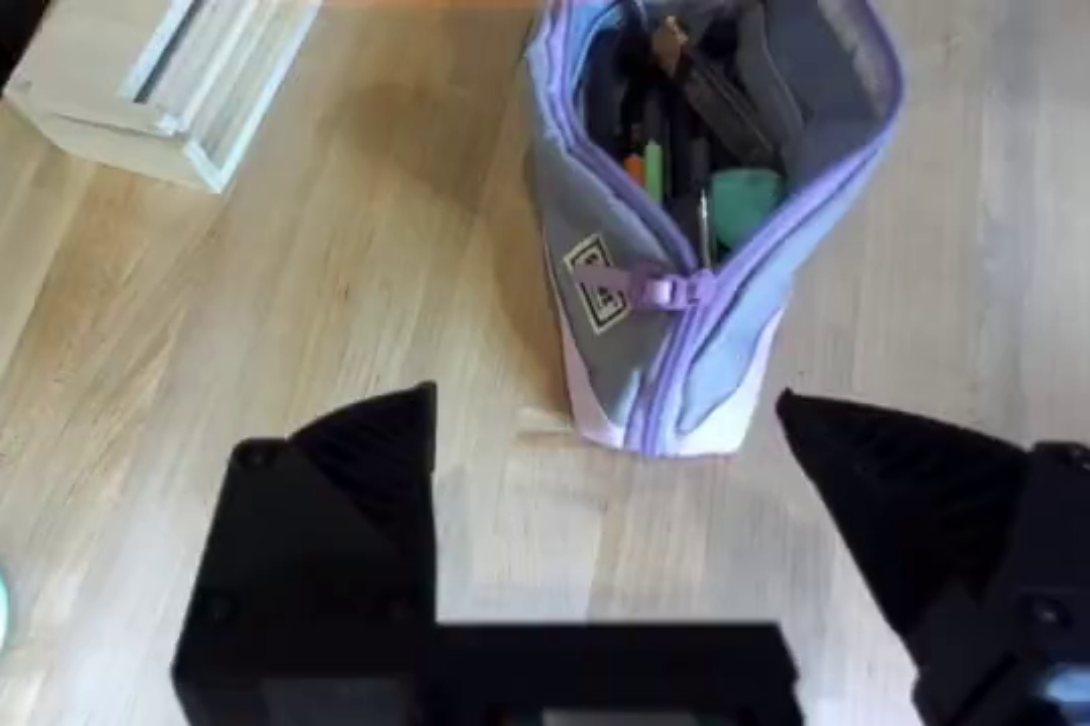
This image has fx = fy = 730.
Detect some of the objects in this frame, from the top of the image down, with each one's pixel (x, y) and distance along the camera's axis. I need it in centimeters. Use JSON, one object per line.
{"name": "wooden box", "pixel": [166, 89], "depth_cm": 38.0}
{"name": "green pen", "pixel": [652, 152], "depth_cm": 34.4}
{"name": "gray pencil case", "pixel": [667, 351], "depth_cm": 27.3}

